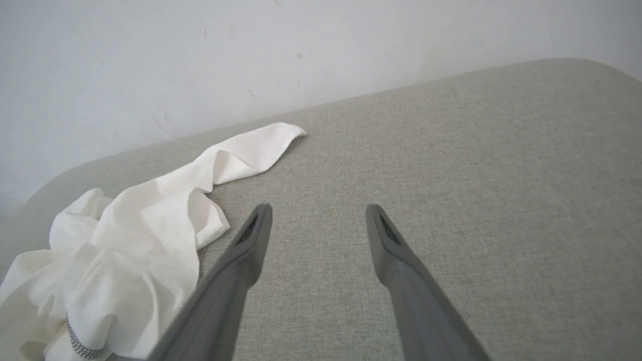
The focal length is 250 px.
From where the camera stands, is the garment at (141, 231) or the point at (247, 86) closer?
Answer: The garment at (141, 231)
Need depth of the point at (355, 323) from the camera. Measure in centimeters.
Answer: Approximately 16.6 centimeters
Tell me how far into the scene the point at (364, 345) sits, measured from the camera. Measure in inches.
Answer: Approximately 6.1 inches
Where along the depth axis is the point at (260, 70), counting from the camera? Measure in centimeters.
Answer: Approximately 48.7 centimeters
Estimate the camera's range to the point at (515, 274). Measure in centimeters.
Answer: Approximately 16.0 centimeters
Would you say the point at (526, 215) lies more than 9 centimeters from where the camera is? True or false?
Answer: True
